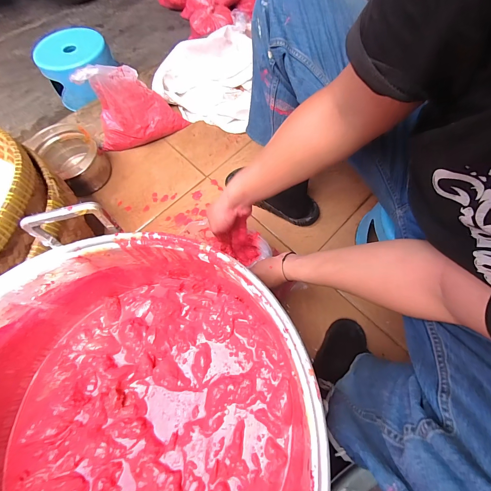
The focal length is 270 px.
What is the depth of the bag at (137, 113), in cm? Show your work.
Edges: (96, 65), (134, 148)
True size ≈ 25.7 cm
Size in pixels = sqrt((134 - 96)^2 + (148 - 65)^2) = 91 px
Distance from the camera = focal length * true size / size in pixels = 270 * 25.7 / 91 = 76.3 cm
